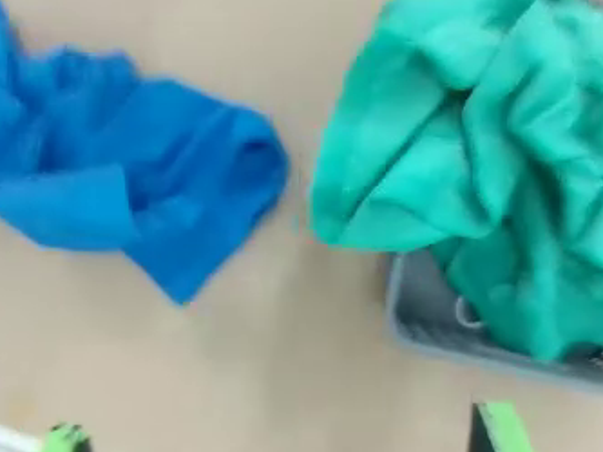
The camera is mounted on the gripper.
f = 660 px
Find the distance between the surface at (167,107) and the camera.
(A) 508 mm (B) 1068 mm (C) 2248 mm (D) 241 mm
(A)
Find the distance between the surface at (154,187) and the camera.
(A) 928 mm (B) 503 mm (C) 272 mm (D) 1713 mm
(B)
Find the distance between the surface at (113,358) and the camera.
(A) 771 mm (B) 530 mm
(B)
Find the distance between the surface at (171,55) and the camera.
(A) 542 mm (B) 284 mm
(A)
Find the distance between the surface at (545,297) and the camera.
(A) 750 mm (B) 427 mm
(B)
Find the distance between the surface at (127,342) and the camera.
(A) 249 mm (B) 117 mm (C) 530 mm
(C)
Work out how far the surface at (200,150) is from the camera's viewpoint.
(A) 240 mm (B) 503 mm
(B)
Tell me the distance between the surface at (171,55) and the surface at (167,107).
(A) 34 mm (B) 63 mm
(B)
